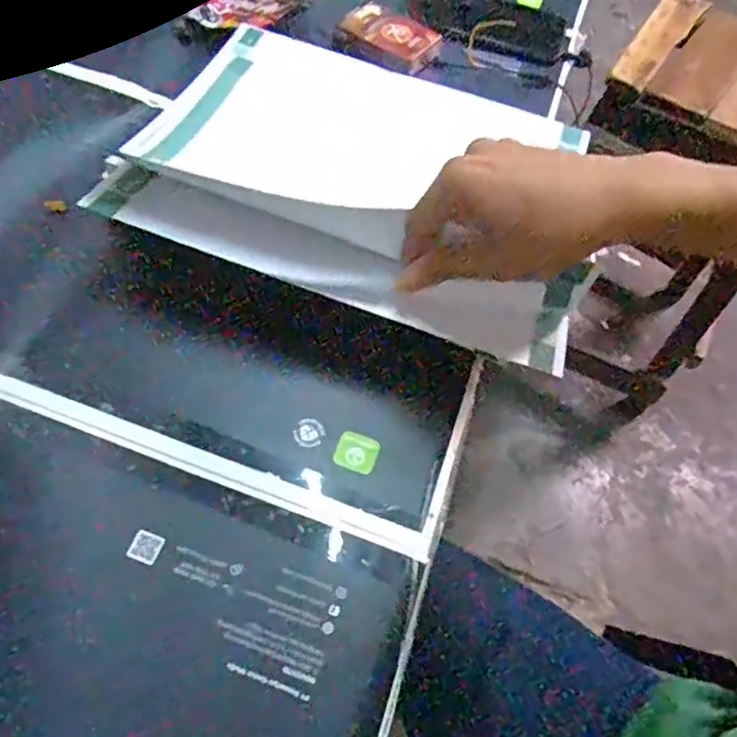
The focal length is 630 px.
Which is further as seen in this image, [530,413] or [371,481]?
[530,413]

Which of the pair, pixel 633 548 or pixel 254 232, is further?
pixel 633 548

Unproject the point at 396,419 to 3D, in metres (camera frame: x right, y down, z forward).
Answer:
(0.018, 0.033, 0.405)

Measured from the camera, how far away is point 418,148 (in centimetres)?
53.8

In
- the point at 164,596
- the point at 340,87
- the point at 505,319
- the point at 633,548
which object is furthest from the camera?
the point at 633,548

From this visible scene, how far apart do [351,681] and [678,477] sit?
1.169m

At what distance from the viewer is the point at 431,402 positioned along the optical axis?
0.411m

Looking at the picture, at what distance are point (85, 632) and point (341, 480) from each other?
16.0 centimetres

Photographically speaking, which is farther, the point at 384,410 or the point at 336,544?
the point at 384,410

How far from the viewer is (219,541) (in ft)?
1.181

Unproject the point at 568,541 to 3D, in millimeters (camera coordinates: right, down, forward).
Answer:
(380, 329, 1196)

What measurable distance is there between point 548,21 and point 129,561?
0.654 metres

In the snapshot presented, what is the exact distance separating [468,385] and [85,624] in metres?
0.268

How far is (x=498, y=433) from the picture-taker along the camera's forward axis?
4.191 feet

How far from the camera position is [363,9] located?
0.606m

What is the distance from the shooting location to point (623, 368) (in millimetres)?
1320

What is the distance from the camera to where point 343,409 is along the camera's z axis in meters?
0.406

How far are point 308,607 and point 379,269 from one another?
201 millimetres

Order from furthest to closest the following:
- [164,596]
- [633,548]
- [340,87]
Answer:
1. [633,548]
2. [340,87]
3. [164,596]

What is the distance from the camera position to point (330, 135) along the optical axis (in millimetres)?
533

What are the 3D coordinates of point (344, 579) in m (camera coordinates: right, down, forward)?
(-0.014, 0.119, 0.356)

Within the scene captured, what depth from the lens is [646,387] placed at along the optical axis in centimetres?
130.7

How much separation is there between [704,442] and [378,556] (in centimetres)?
120.9
